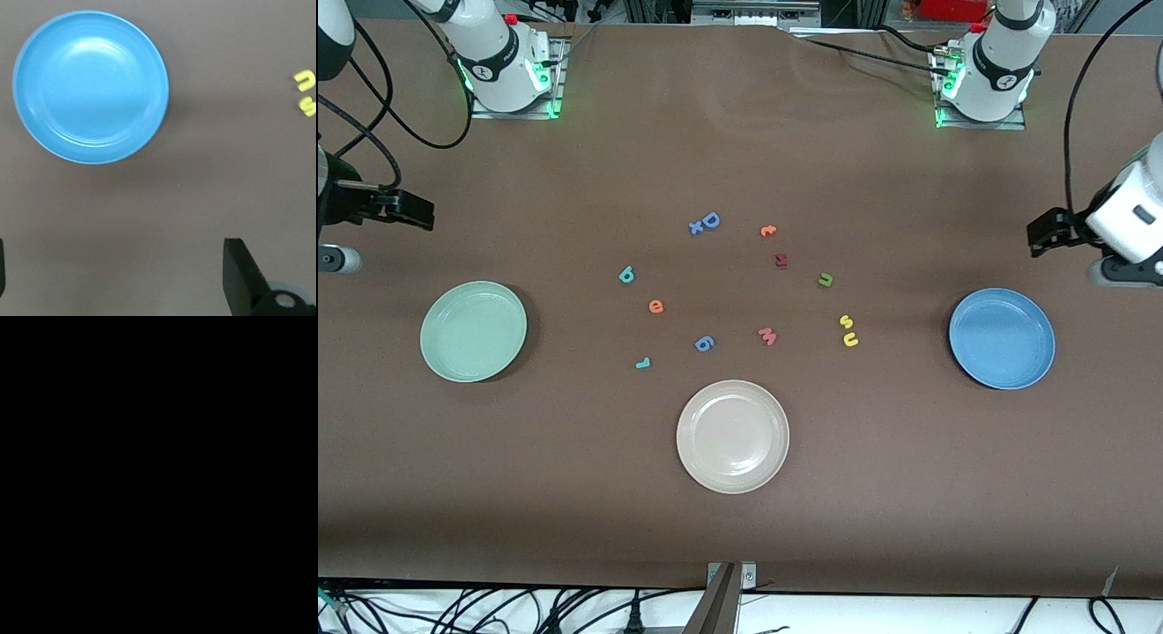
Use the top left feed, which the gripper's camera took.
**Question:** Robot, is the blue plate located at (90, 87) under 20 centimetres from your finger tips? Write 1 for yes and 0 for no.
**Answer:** 0

